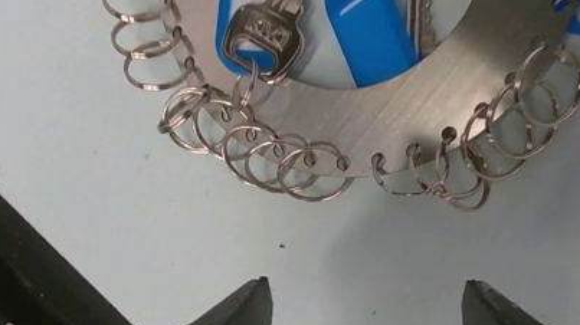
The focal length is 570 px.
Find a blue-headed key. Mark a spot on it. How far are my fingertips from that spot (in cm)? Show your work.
Where the fingertips would meet: pixel (366, 293), depth ≈ 14.9 cm
Blue-headed key: pixel (369, 22), depth ≈ 16.9 cm
Forward = object depth - fingertip depth = 16.9 - 14.9 = 2.0 cm
Right of the fingertips ≈ 0.1 cm
Down from the fingertips ≈ -8.0 cm
Total distance = √(forward² + right² + down²) = √(2.0² + 0.1² + (-8.0)²) = 8.2 cm
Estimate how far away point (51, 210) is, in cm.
22.1
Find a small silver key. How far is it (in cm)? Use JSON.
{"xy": [269, 25], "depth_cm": 17.4}
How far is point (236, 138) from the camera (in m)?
0.19
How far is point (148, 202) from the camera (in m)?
0.21
